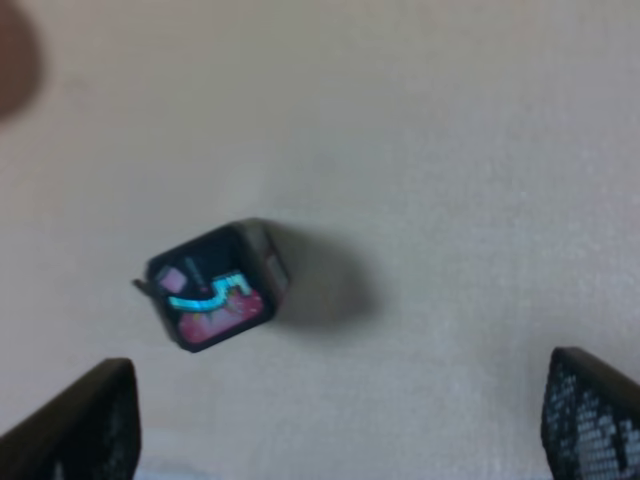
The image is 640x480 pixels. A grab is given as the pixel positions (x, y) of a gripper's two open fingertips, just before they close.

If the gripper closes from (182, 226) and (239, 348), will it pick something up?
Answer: Yes

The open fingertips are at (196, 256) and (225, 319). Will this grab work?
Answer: No

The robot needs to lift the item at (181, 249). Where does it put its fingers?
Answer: [[152, 315], [294, 249]]

